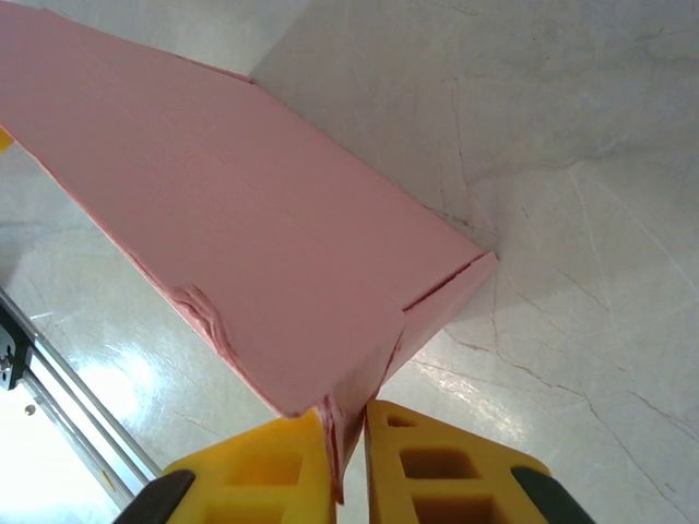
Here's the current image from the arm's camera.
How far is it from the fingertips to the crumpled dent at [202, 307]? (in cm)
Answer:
4
